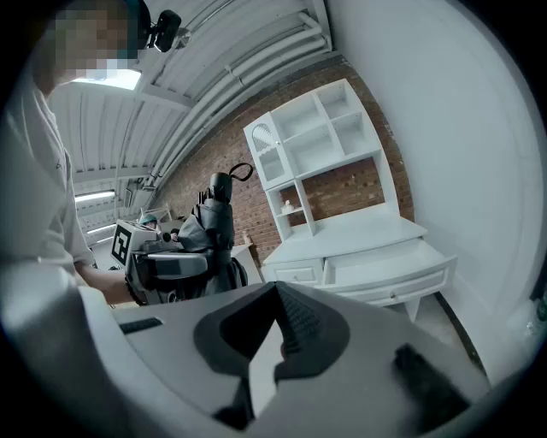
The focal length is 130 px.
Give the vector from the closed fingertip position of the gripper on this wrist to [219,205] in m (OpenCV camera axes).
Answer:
(-0.081, -0.068, 0.087)

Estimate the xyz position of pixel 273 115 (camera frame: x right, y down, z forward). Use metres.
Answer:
(-0.015, -0.921, 1.019)

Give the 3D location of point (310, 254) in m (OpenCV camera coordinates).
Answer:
(0.226, 0.247, 0.770)

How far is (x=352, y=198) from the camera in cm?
114.9

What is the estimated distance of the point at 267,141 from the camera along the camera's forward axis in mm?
1059

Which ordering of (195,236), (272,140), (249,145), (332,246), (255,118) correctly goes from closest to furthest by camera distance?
(195,236) < (332,246) < (272,140) < (249,145) < (255,118)

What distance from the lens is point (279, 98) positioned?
1.216 metres

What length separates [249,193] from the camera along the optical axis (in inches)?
63.28

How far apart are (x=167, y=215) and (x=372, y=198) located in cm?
402.8

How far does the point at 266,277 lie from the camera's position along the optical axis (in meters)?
1.720

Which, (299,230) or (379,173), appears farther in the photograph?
(299,230)

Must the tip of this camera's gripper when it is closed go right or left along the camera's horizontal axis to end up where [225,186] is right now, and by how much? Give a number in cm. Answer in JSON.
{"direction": "left", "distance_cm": 7.8}

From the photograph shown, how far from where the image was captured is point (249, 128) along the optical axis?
109.2 cm

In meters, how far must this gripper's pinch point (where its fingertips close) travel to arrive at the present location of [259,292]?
0.021

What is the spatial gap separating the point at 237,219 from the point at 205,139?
1.430 metres

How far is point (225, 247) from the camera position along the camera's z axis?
0.604 feet

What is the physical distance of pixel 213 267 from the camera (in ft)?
0.548

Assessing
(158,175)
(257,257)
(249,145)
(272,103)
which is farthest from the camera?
(158,175)

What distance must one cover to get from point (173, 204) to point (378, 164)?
11.814ft

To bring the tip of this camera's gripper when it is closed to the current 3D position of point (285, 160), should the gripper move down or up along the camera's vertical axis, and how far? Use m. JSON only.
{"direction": "up", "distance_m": 0.510}

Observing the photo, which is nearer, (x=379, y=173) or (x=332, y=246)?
(x=332, y=246)

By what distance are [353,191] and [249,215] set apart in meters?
1.257

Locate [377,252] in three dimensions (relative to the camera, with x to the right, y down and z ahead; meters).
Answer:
(0.582, 0.214, 0.599)

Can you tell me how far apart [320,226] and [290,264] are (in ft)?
1.969

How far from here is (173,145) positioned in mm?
1573

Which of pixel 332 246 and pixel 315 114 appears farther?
pixel 315 114

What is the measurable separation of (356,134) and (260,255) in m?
1.793
